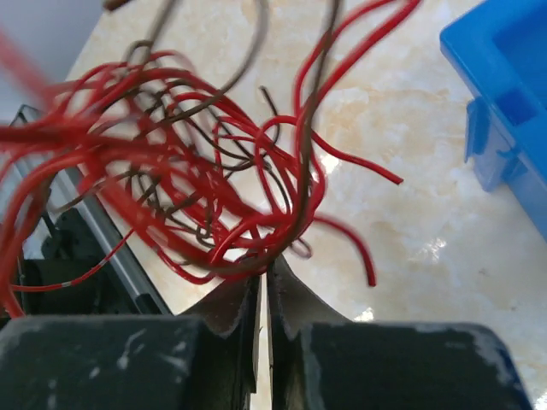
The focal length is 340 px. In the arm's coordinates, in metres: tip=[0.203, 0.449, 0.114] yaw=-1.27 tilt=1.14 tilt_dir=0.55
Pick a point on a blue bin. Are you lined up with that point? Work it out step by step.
Blue bin: at (494, 46)
Spot straight below the gripper: (333, 262)
Error right in the picture ≈ 0.092 m
Error up in the picture ≈ 0.060 m
Picture right, in the arm's axes = (cos(yaw), sin(yaw)) = (cos(-1.27), sin(-1.27)) = (0.296, -0.955)
Picture up, in the arm's axes = (-sin(yaw), cos(yaw)) = (0.955, 0.296)
Move = error right × picture right + error up × picture up = 0.092 × (0.296, -0.955) + 0.060 × (0.955, 0.296) = (0.085, -0.070) m
Target = tip + move = (0.203, 0.449) + (0.085, -0.070) = (0.288, 0.379) m
Distance to move = √(0.085² + (-0.070)²) = 0.110 m
Lined up (within 0.02 m)? 0.110 ≥ 0.02, so no
